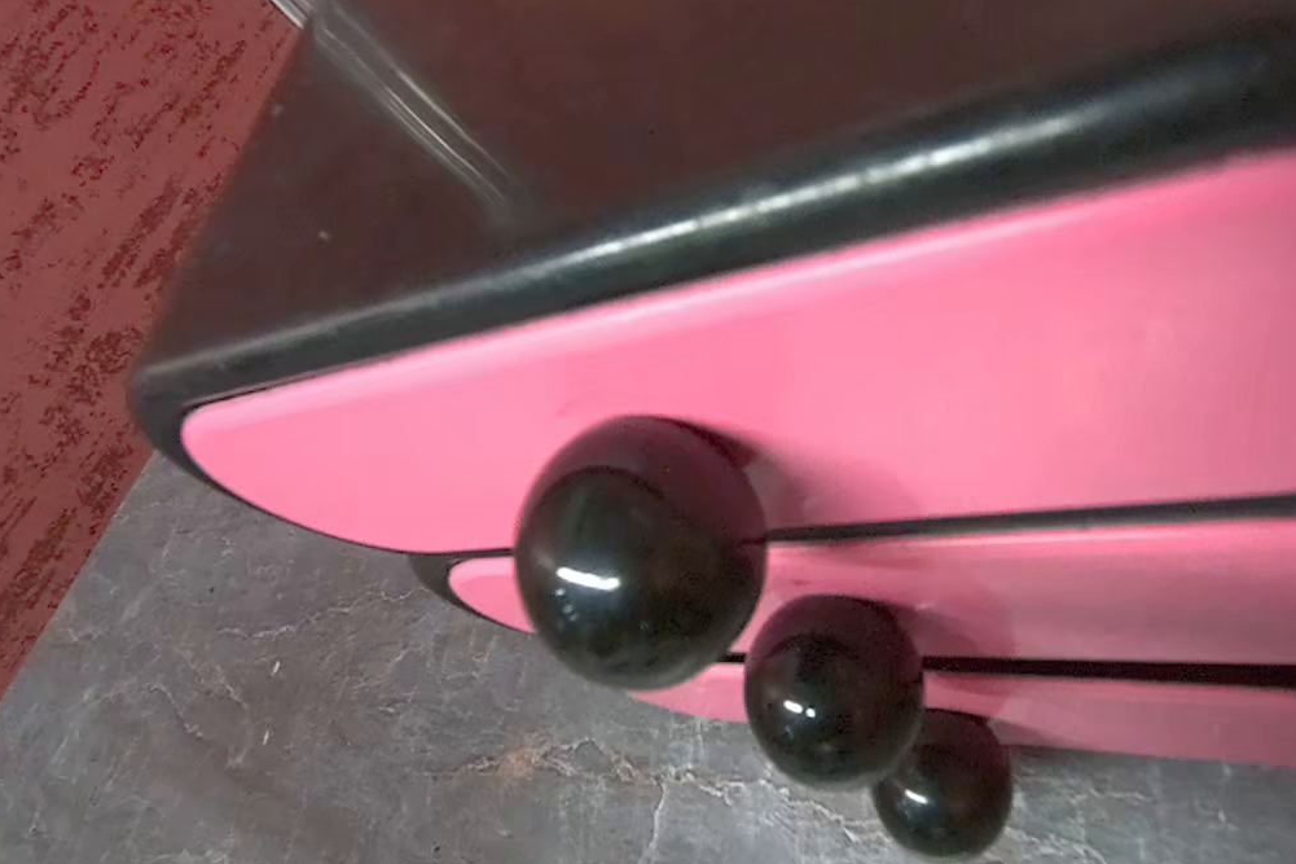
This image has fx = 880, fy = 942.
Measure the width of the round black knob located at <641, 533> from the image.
0.029 m.
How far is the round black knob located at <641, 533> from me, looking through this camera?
0.097 m.
